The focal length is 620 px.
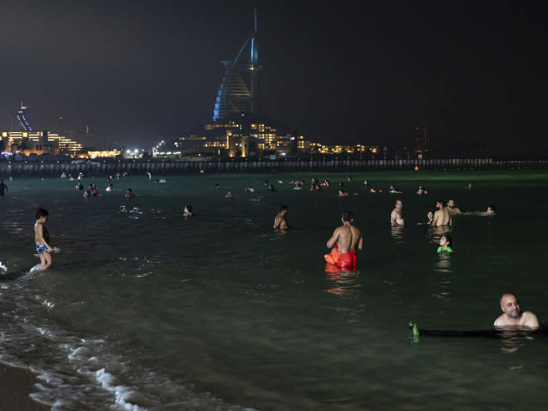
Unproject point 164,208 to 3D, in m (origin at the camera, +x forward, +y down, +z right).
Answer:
(40.59, 0.18, -6.95)

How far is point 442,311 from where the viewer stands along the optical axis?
39.9ft

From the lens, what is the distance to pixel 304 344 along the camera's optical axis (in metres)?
10.1

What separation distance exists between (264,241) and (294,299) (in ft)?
32.3

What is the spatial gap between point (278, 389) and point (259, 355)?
157 cm

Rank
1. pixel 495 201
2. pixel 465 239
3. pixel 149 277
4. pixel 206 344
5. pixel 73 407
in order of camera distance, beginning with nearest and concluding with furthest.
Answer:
pixel 73 407, pixel 206 344, pixel 149 277, pixel 465 239, pixel 495 201

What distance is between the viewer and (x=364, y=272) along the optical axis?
1658 cm

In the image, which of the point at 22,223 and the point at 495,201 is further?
the point at 495,201

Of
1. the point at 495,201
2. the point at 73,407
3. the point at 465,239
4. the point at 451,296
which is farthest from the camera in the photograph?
the point at 495,201

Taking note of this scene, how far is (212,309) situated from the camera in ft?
41.7

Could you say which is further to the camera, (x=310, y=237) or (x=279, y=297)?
(x=310, y=237)

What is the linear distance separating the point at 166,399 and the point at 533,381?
15.3ft

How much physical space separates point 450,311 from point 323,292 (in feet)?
10.0

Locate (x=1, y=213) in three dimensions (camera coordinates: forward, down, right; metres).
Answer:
(37.39, 0.41, -15.68)

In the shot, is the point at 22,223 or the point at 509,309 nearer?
the point at 509,309

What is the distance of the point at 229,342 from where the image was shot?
10.3 metres

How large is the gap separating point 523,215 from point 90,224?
22632mm

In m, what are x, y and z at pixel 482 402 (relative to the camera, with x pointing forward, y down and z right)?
(7.40, 2.36, 2.50)

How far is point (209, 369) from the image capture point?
8.96 meters

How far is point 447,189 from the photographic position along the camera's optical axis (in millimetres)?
65739

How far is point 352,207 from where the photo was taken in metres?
39.2

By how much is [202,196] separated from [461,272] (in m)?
39.0

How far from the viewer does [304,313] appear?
479 inches
